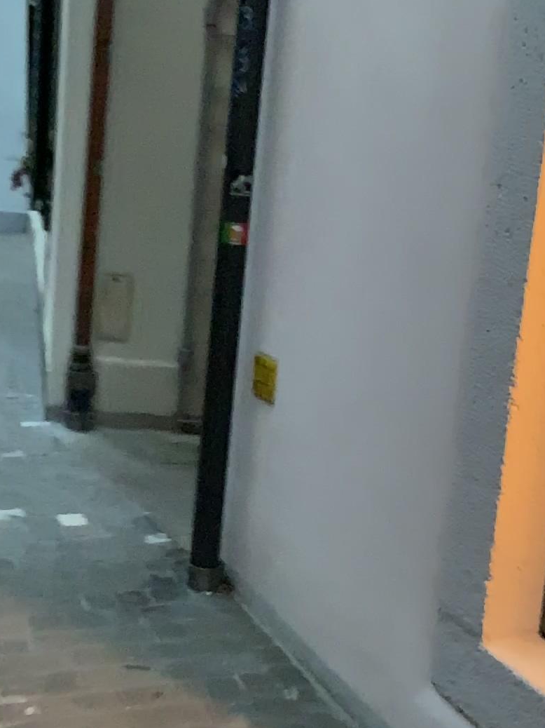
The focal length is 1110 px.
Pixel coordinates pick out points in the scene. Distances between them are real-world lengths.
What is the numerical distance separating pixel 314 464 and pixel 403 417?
0.46m

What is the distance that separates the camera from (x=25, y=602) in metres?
3.08

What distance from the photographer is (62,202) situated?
4.76 m

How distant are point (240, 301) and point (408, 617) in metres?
1.10

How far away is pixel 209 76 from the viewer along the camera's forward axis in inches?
189

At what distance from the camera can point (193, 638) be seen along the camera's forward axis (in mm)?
2978

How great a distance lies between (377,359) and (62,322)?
2.58m

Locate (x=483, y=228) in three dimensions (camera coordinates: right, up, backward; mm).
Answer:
(408, 265, -2204)

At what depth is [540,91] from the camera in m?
2.05

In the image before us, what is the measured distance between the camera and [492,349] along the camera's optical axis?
2.16 metres

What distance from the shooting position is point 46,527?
3.66 meters

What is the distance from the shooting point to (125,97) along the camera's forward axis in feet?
15.6

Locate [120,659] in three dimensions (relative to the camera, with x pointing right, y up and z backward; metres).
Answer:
(-0.38, -0.74, -2.81)

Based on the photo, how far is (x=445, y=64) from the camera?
91.9 inches

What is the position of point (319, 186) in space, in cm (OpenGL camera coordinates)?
(12, 46, -288)
